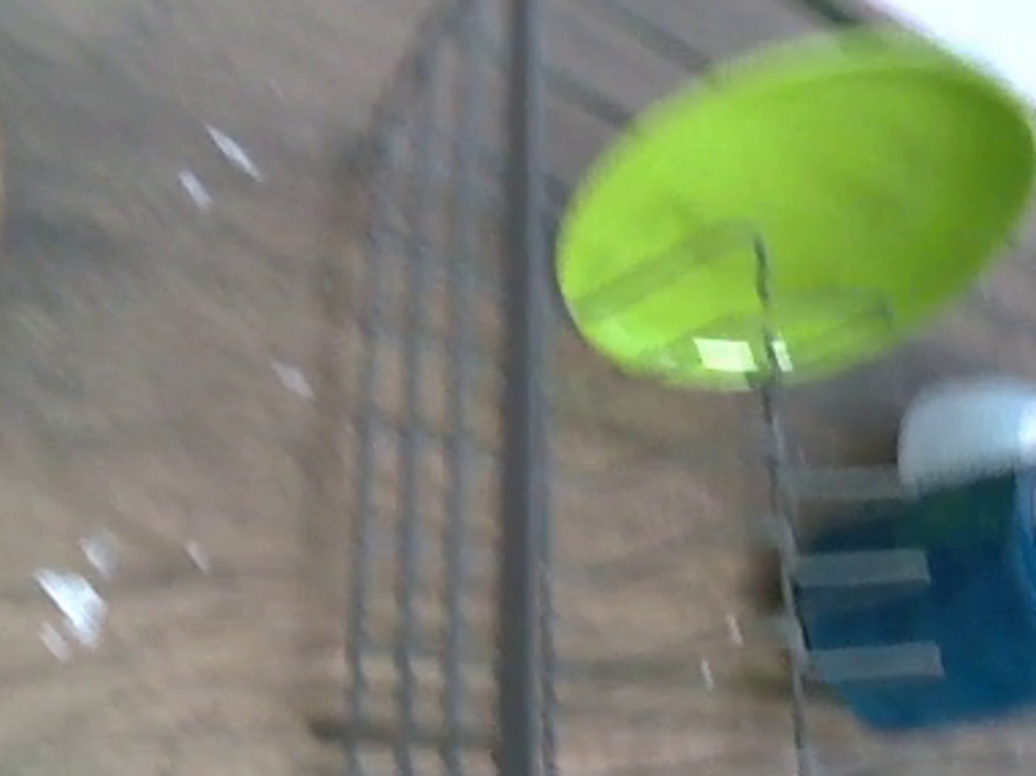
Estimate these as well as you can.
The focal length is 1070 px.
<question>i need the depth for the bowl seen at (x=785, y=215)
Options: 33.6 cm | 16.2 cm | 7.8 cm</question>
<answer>33.6 cm</answer>
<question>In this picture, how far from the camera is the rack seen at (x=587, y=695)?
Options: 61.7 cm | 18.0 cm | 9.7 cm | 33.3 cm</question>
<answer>33.3 cm</answer>
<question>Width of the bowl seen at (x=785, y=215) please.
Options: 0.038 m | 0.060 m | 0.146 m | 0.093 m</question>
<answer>0.146 m</answer>
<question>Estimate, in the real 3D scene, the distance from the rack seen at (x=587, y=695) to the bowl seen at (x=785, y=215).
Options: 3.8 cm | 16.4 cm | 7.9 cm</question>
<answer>16.4 cm</answer>
